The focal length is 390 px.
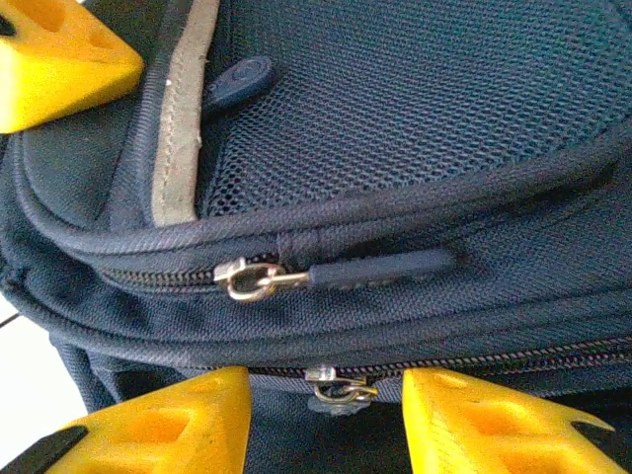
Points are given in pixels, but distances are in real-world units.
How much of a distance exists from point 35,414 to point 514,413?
220mm

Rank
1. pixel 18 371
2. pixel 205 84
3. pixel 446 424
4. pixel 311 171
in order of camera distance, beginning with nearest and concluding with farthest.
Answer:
pixel 446 424
pixel 311 171
pixel 205 84
pixel 18 371

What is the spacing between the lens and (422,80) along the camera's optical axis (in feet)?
0.305

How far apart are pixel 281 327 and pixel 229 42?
8.7 cm

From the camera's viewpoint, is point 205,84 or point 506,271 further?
point 205,84

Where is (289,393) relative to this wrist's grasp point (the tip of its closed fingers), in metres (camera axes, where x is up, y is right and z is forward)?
(-0.005, -0.009, 0.008)

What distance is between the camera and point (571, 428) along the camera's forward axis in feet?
0.199

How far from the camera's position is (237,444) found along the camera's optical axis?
0.266 ft

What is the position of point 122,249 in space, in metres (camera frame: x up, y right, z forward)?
(-0.002, -0.040, 0.081)

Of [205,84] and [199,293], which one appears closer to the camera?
[199,293]

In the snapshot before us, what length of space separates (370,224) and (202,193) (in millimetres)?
38

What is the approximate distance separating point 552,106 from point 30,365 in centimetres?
25.5

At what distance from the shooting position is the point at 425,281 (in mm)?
80

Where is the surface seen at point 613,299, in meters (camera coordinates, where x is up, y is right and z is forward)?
(-0.011, 0.057, 0.073)

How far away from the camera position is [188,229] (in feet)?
0.256

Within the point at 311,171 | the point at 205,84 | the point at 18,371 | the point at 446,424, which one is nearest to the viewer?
the point at 446,424

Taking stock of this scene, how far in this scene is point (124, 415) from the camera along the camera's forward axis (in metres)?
0.068

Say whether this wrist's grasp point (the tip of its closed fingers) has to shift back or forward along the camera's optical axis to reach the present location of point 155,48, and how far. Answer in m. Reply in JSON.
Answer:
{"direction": "forward", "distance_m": 0.022}

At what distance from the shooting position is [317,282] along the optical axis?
77 millimetres

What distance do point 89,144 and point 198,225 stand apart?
0.052 metres

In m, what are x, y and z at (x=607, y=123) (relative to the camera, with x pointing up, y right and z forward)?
(0.022, 0.056, 0.074)

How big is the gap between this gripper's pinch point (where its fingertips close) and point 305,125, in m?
0.062

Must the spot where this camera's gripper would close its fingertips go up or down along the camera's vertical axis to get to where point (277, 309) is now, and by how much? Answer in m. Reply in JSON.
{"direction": "up", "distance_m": 0.020}

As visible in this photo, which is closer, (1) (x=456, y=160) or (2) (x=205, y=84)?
(1) (x=456, y=160)

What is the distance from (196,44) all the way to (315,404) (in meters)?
0.105

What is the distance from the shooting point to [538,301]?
0.248 ft

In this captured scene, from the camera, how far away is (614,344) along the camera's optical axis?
7.8 centimetres
